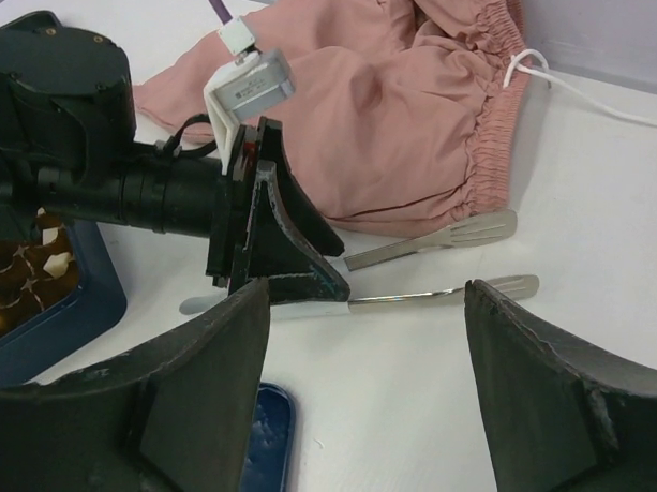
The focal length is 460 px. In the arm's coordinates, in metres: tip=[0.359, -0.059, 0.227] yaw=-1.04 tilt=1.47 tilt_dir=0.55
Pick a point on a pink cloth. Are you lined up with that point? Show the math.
Pink cloth: at (400, 46)
Spot straight below the gripper: (408, 424)
Offset right in the image ≈ 0.010 m
Offset up in the image ≈ 0.393 m
Image right, in the arm's axes = (cos(yaw), sin(yaw)) = (cos(-1.04), sin(-1.04)) = (0.506, -0.862)
Image up, in the arm's axes = (-sin(yaw), cos(yaw)) = (0.862, 0.506)
Move = offset right · image right + offset up · image up = 0.010 · (0.506, -0.862) + 0.393 · (0.862, 0.506) = (0.344, 0.190) m
New position = tip + move = (0.359, -0.059) + (0.344, 0.190) = (0.703, 0.131) m
Distance to move = √(0.344² + 0.190²) = 0.393 m
Lined up (within 0.02 m)? 0.393 ≥ 0.02, so no
